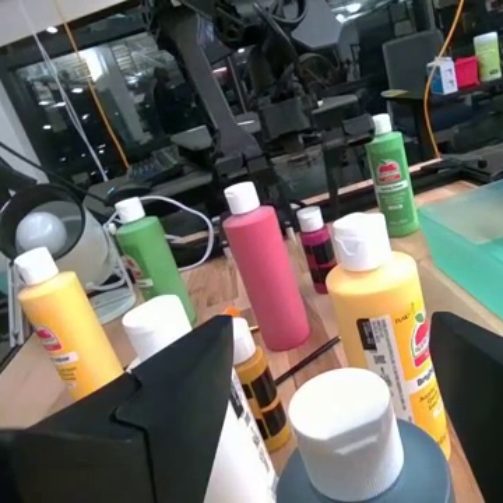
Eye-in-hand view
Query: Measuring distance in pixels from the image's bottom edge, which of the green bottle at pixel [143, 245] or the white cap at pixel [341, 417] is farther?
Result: the green bottle
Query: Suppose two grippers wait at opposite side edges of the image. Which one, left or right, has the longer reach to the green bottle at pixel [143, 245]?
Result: right
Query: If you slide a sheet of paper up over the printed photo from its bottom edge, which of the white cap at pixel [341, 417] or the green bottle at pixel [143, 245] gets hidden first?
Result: the white cap
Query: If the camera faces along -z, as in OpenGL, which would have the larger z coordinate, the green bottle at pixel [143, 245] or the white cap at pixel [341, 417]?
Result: the white cap
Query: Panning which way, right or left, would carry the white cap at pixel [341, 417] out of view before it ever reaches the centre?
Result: left
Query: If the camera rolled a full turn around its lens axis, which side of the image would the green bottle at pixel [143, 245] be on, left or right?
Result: left
